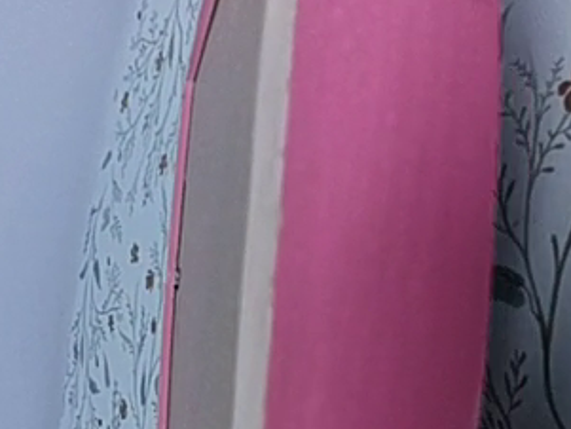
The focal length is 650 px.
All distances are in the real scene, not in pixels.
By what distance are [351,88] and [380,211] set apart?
1.2cm

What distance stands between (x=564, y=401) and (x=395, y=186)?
142 millimetres

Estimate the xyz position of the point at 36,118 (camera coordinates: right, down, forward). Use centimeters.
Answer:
(-22.9, -9.3, 56.7)

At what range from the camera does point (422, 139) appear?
0.197 ft

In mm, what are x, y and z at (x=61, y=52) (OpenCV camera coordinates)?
(-204, -153, 561)

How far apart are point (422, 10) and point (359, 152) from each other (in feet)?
0.056

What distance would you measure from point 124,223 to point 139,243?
0.042 m

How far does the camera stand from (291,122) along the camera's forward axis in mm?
58

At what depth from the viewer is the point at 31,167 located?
57.5 centimetres

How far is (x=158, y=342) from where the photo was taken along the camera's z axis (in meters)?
0.417

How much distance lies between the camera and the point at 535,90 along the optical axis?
19.4cm

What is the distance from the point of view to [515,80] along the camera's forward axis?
0.201 m

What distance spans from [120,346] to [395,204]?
1.480 ft

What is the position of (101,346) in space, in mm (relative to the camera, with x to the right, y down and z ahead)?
(-155, 108, 519)

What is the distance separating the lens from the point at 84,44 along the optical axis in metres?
0.570

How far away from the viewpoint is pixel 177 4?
18.42 inches

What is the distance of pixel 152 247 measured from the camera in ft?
1.451
